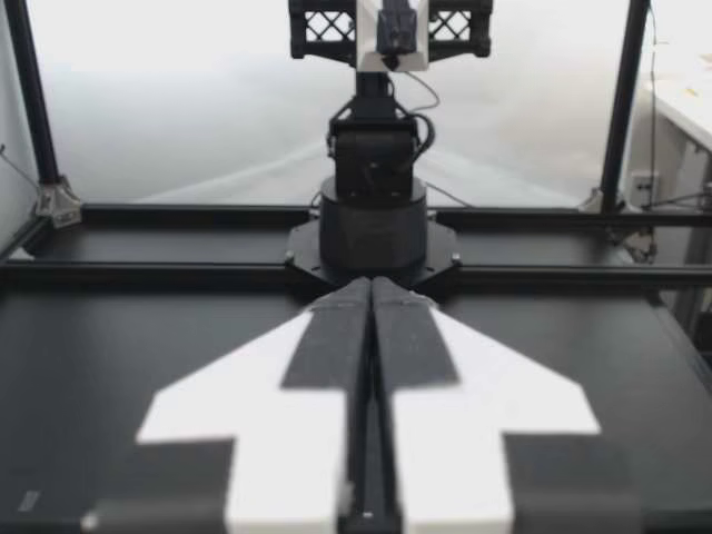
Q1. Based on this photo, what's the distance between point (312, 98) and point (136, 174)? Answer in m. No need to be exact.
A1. My estimate is 0.27 meters.

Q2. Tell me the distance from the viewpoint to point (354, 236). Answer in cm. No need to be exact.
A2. 72 centimeters, roughly.

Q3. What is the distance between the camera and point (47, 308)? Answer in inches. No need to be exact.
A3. The depth is 29 inches.

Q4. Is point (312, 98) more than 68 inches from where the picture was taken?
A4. No.

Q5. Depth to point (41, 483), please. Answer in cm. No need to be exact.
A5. Looks like 52 centimeters.

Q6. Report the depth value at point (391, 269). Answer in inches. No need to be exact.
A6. Estimated at 29 inches.

